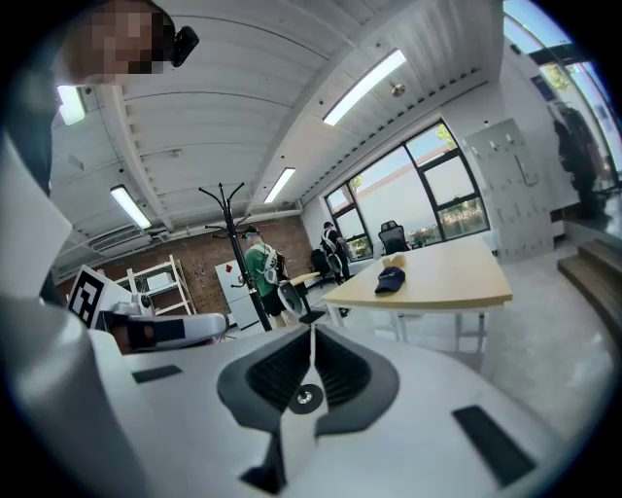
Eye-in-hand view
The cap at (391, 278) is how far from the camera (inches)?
About 27.8 in.
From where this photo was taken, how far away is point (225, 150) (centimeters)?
Around 165.7 cm.
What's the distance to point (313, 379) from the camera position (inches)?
Maybe 42.1 in.
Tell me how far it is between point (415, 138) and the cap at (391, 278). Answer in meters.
Roughly 3.222 m.
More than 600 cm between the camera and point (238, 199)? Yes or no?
No
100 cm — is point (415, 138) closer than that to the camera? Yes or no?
No
